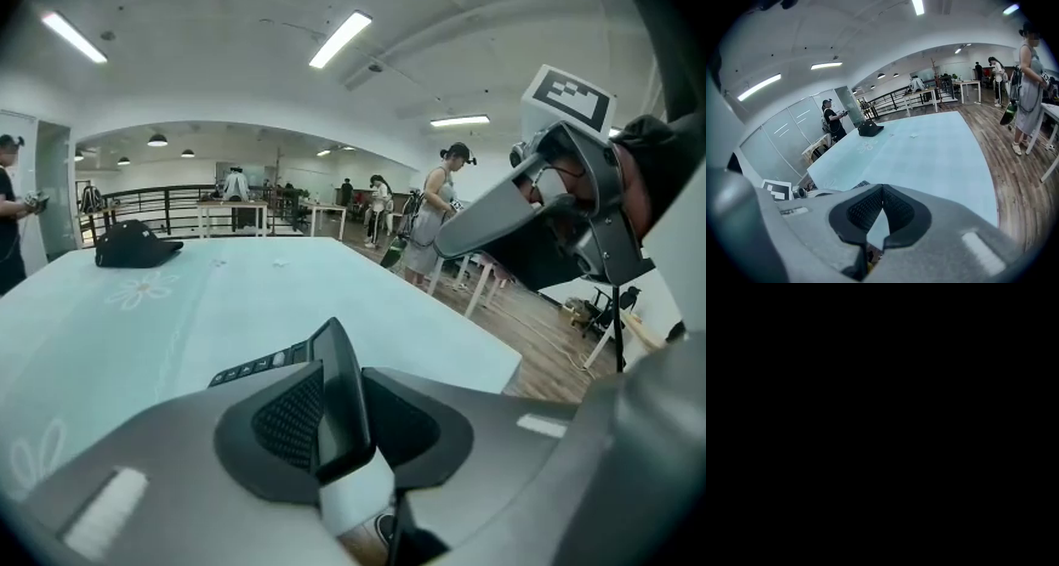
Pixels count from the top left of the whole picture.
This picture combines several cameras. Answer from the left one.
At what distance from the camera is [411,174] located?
502.7 centimetres

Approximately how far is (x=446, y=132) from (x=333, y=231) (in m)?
4.173

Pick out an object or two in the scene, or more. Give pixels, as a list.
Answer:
- black cap (136,243)

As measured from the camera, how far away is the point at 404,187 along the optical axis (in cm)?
532.6

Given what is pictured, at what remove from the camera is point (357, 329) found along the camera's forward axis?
0.281 meters

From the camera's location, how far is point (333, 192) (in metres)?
5.857

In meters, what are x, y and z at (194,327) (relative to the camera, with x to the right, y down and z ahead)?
(-0.227, 0.066, 0.209)

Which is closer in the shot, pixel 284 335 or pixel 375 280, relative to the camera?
pixel 284 335

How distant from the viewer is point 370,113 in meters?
3.294

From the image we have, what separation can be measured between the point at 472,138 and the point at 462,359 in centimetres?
564.7

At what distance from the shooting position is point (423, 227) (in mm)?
1577

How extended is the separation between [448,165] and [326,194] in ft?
17.006

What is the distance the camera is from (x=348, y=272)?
483 mm

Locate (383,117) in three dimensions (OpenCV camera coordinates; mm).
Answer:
(759, -3997, 3472)

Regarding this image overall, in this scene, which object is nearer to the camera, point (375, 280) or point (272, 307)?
point (272, 307)

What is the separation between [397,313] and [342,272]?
0.633 ft

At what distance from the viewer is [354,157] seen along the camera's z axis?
5.364 meters

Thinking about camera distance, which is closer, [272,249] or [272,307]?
[272,307]
